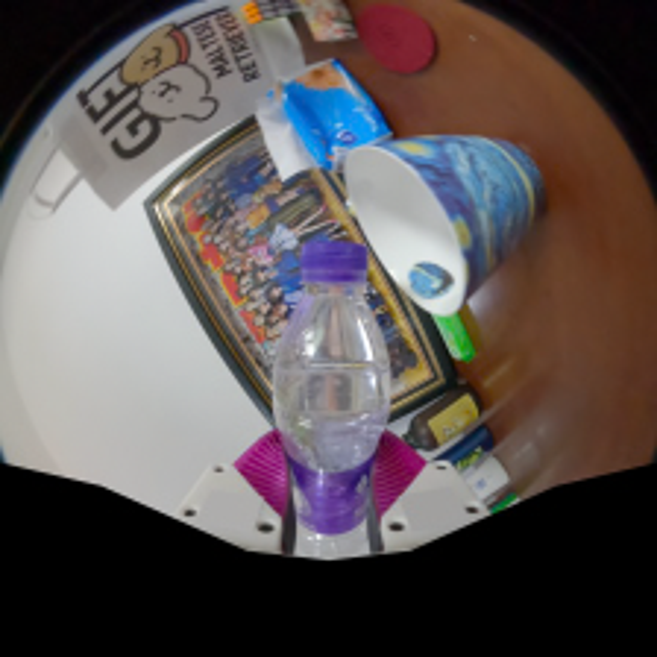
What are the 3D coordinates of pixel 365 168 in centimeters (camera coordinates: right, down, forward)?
(1.8, -8.1, 11.2)

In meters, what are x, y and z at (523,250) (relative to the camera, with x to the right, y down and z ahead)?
(0.151, -0.059, 0.150)

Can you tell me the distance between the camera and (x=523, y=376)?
0.728 ft

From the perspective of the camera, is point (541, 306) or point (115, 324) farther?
point (115, 324)

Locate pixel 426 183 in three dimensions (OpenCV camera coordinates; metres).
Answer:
(0.032, -0.047, 0.070)

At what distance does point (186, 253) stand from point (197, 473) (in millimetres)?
547

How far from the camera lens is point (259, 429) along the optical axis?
515 mm

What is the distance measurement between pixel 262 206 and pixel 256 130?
0.150 meters

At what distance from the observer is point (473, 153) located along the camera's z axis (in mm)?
78

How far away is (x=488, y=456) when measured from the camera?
0.408 metres

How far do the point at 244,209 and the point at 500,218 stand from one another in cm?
38.6

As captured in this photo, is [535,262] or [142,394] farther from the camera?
[142,394]

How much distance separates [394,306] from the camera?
1.317ft

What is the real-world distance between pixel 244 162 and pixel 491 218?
1.355 ft

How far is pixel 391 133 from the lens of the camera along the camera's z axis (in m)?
0.189

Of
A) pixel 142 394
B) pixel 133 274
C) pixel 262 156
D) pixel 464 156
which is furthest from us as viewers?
pixel 142 394

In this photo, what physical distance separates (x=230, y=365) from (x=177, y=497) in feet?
1.867

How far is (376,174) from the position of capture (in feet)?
0.379

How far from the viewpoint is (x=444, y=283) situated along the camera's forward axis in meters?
0.136

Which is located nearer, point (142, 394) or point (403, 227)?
point (403, 227)

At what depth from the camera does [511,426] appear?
286mm

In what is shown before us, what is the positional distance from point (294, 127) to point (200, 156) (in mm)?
257

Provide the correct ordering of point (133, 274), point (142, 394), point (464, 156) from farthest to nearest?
1. point (142, 394)
2. point (133, 274)
3. point (464, 156)
